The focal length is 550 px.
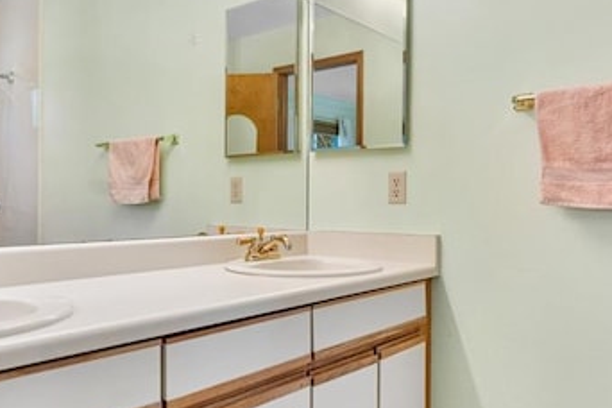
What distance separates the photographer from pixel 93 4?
155 centimetres

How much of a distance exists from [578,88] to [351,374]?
1034 millimetres

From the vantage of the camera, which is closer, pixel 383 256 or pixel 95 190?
pixel 95 190

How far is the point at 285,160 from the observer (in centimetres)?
222

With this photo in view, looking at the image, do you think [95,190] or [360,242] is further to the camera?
[360,242]

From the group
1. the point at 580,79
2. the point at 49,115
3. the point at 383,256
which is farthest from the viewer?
the point at 383,256

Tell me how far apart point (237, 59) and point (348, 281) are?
104 cm

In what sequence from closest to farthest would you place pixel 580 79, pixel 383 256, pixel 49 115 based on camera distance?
pixel 49 115
pixel 580 79
pixel 383 256

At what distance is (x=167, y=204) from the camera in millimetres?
1795

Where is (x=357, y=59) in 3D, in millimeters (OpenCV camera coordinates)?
(190, -557, 2163)

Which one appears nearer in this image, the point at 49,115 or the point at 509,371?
the point at 49,115

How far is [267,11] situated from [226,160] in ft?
2.02

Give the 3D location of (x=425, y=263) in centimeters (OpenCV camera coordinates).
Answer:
(40, 21, 195)

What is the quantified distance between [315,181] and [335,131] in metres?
0.22

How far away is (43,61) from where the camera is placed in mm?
1400

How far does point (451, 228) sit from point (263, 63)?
952 millimetres

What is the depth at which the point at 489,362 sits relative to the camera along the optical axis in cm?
188

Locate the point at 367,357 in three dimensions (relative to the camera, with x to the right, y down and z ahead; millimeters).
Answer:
(173, 441, 1619)

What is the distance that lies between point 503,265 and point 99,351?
4.43 ft

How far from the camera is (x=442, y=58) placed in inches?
77.2

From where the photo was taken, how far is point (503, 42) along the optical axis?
1843mm

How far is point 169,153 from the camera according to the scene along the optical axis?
1802 mm

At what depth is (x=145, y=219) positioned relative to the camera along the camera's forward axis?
171 centimetres
